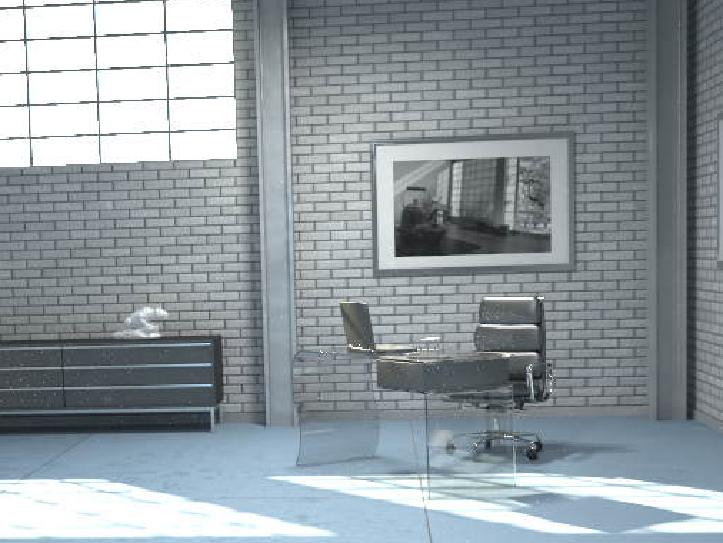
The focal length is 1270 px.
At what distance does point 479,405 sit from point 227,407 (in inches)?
133

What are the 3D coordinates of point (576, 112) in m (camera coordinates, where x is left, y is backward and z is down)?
(-1.56, -9.59, -1.16)

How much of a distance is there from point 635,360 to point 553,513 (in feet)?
12.0

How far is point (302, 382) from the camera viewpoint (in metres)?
7.69

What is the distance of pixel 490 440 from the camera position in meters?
6.78

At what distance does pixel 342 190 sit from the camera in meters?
9.62

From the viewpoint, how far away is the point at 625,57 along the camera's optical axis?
31.4ft

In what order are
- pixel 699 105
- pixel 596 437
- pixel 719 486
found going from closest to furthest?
1. pixel 719 486
2. pixel 596 437
3. pixel 699 105

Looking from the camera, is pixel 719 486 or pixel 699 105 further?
pixel 699 105

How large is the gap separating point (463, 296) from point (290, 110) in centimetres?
189

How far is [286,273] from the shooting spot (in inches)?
371

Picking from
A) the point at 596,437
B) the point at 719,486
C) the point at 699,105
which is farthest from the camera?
the point at 699,105

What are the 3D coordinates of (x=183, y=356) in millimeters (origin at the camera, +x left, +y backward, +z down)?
(1294, -9138, 616)

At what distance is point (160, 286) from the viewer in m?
9.65

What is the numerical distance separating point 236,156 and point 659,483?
4349 mm

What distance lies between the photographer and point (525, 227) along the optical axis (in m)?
9.59

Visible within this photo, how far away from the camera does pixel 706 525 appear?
5878mm

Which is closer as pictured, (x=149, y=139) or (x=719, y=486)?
(x=719, y=486)

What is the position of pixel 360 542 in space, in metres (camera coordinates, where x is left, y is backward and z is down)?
(0.00, -5.61, 1.21)

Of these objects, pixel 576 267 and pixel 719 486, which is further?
pixel 576 267

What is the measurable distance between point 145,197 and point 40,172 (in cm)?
84

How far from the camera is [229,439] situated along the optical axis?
880 centimetres

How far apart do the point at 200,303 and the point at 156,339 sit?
518mm
